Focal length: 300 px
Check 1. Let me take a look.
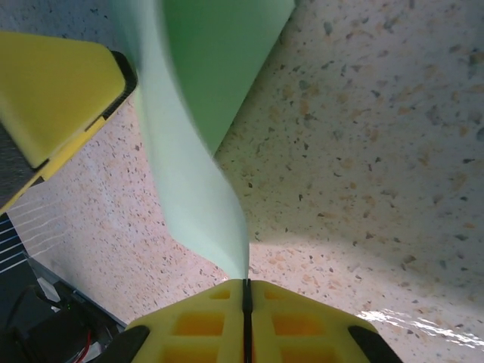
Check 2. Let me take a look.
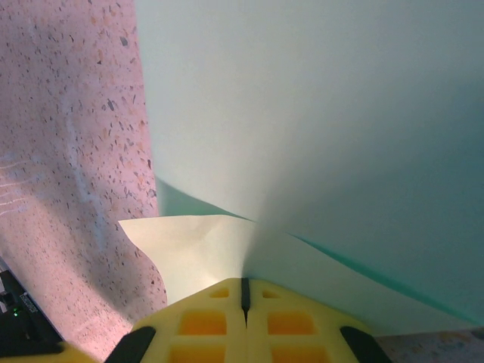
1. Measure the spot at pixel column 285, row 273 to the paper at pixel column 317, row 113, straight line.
About 1.8 inches, straight-line.
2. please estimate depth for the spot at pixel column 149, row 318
Its depth is about 2.6 inches.
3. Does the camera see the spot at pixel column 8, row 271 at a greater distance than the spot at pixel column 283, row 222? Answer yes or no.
yes
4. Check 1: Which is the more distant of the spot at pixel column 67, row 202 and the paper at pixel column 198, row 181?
That's the spot at pixel column 67, row 202.
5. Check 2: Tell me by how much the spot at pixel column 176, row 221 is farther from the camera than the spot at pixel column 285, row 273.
Around 1.0 inches, I think.
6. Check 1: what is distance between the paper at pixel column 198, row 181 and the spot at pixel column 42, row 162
Close to 2.0 inches.
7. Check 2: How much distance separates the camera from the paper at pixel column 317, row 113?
The camera is 2.5 inches from the paper at pixel column 317, row 113.
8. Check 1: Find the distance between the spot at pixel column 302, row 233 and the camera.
About 4.3 inches from the camera.
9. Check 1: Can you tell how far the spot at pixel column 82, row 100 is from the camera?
About 3.4 inches from the camera.
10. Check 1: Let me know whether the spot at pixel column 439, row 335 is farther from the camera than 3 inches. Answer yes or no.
yes
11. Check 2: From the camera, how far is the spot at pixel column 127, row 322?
6.8 inches or so.
